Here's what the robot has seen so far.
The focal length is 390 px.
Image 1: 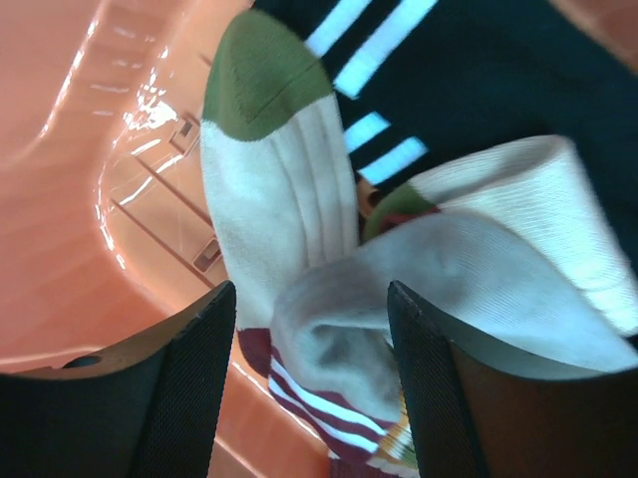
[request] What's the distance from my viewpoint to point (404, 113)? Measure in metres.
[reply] 0.154 m
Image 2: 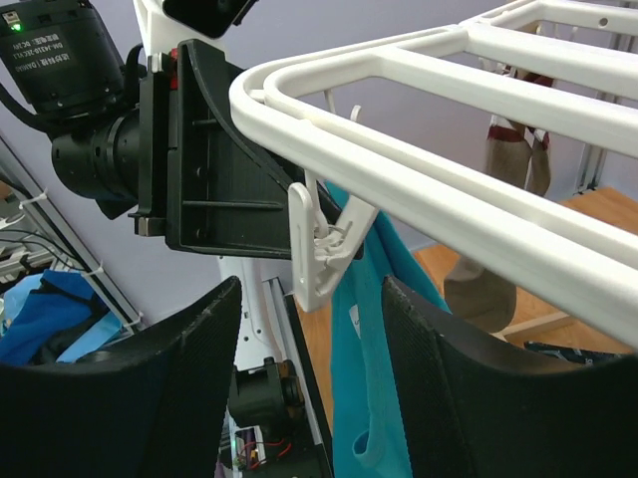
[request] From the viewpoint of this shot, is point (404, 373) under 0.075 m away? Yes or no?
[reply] no
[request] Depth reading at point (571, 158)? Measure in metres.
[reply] 0.789 m
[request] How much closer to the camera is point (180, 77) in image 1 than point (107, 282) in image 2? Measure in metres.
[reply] 0.522 m
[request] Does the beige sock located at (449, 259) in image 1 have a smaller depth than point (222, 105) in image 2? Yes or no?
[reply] yes
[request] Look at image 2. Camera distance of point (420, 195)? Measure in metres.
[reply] 0.097 m
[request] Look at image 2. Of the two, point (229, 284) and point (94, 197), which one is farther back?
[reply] point (94, 197)
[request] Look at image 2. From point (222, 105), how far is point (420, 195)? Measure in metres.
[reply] 0.118 m
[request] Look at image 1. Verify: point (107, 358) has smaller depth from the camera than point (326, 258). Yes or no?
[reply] yes
